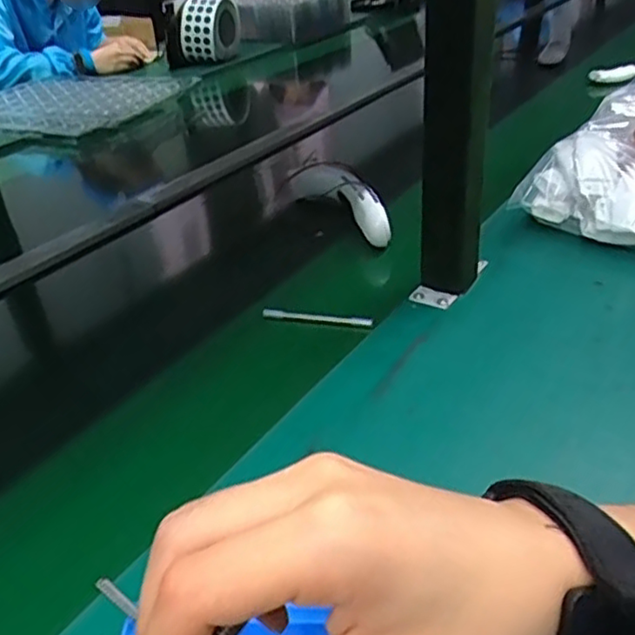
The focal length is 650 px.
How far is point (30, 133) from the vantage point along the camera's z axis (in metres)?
1.193

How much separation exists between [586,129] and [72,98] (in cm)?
101.5

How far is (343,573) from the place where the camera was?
152 millimetres

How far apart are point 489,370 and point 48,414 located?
38.63 inches

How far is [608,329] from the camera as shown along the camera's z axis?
560 mm

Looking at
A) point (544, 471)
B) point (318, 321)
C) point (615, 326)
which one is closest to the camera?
point (544, 471)

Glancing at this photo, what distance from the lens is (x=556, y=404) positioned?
1.619ft

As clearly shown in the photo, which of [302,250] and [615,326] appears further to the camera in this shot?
[302,250]

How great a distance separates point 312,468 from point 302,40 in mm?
1878

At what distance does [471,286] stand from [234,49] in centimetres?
130.8

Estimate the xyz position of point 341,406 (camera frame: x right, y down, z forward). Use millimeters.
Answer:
(18, 68, 496)

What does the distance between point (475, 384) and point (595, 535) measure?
1.046 feet

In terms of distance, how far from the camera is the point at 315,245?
2.650ft

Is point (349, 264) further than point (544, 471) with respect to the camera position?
Yes

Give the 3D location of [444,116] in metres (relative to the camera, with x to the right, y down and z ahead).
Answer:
(0.104, -0.164, 0.526)

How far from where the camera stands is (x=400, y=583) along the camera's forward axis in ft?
0.515

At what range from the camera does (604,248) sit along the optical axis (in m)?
0.680

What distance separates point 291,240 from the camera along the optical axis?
83.1 centimetres

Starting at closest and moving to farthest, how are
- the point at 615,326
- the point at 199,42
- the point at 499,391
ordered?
the point at 499,391 → the point at 615,326 → the point at 199,42

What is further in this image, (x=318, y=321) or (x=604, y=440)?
(x=318, y=321)

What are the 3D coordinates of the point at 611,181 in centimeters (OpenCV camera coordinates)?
(30.7, -14.2, 67.5)

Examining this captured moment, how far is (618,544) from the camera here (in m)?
0.189

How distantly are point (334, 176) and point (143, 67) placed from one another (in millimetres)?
1054
